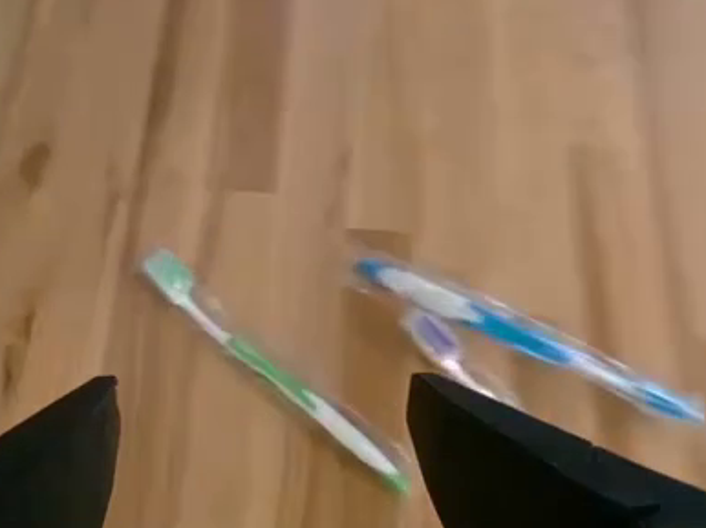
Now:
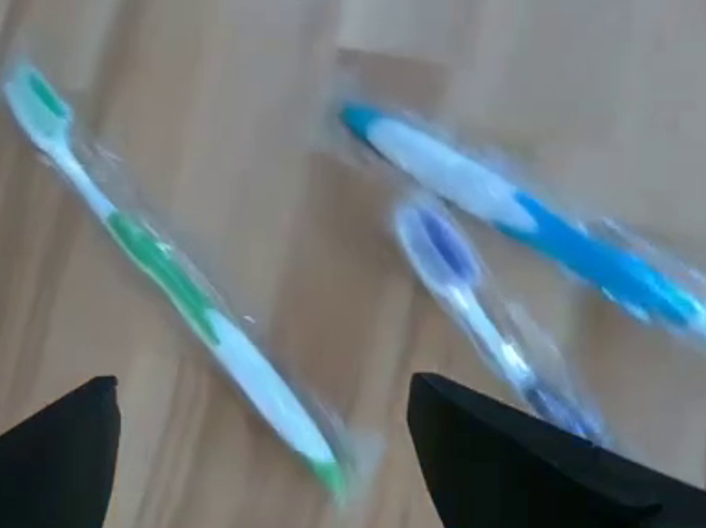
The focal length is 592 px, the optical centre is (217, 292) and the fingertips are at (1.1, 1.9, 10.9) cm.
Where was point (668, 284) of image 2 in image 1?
[554, 341]
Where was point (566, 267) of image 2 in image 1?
[500, 339]
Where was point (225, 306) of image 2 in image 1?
[310, 387]
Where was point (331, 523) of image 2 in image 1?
[404, 515]
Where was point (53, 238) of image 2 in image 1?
[184, 362]
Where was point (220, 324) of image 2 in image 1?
[312, 397]
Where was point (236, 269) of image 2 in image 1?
[313, 363]
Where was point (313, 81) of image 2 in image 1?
[335, 248]
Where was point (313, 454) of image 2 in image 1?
[384, 470]
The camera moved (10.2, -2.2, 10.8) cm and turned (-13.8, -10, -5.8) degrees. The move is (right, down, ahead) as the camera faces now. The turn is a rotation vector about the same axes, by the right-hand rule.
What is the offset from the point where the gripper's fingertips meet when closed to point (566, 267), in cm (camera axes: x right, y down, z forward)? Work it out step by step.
Same point in image 1: (500, 339)
Lens distortion: small
Corrected for the turn = (500, 339) rotated by (13.8, 10, 5.8) degrees = (642, 230)
Disparity in x = 642 − 566 = 76 px
Pixels from centre = 642 − 217 = 425 px
Depth = (focal length × move right − pixels from centre × move ahead) / disparity = (592 × 10.2 − 425 × 10.8) / 76 = (6038.4 − 4590) / 76 = 1448.4 / 76 = 19.1 cm
Right of the camera = (x − centre x) × depth / focal length = (566 − 217) × 19.1 / 592 = 11.3 cm
Down from the camera = (y − centre y) × depth / focal length = (267 − 292) × 19.1 / 592 = -0.8 cm
From the fingertips = (right, down, depth) − fingertips = (11.3, -0.8, 19.1) − (1.1, 1.9, 10.9) = (10.2, -2.7, 8.2) cm
Between the fingers? no
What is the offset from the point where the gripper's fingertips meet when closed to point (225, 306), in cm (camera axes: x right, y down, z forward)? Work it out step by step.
Same point in image 1: (310, 387)
Lens distortion: small
Corrected for the turn = (310, 387) rotated by (13.8, 10, 5.8) degrees = (415, 259)
Disparity in x = 415 − 225 = 190 px
Pixels from centre = 415 − 217 = 198 px
Depth = (focal length × move right − pixels from centre × move ahead) / disparity = (592 × 10.2 − 198 × 10.8) / 190 = (6038.4 − 2138.4) / 190 = 3900 / 190 = 20.5 cm
Right of the camera = (x − centre x) × depth / focal length = (225 − 217) × 20.5 / 592 = 0.3 cm
Down from the camera = (y − centre y) × depth / focal length = (306 − 292) × 20.5 / 592 = 0.5 cm
From the fingertips = (right, down, depth) − fingertips = (0.3, 0.5, 20.5) − (1.1, 1.9, 10.9) = (-0.8, -1.4, 9.6) cm
Between the fingers? no
